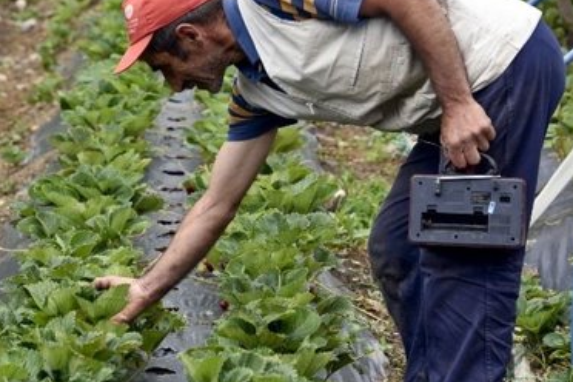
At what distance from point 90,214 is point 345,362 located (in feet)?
4.01

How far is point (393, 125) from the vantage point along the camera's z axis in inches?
150

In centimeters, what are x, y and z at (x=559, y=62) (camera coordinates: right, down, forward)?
(75, -35, 378)

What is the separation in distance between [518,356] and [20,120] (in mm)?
4174

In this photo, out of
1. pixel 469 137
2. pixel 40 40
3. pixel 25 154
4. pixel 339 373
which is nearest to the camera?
pixel 469 137

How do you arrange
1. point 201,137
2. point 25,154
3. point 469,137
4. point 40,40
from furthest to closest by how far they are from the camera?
point 40,40, point 25,154, point 201,137, point 469,137

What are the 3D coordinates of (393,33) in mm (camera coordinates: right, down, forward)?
(282, -416, 3605)

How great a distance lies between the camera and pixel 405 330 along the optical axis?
13.6 ft

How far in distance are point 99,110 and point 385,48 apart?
9.66ft

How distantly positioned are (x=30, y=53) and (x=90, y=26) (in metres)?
0.56

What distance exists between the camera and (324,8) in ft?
11.5

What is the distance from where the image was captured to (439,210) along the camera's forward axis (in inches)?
145

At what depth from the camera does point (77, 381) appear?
3451 millimetres

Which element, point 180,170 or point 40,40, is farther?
point 40,40

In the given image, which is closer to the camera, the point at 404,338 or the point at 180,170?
the point at 404,338

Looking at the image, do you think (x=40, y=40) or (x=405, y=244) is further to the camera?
(x=40, y=40)

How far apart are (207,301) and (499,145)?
59.2 inches

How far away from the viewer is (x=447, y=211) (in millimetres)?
3676

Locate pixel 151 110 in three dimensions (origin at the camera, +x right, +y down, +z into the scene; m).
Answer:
(-0.64, -0.38, 6.41)

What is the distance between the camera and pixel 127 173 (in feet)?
17.5

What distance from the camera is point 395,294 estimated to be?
4.12 meters

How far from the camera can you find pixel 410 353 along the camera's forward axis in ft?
13.3

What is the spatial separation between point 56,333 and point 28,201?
2.42 meters
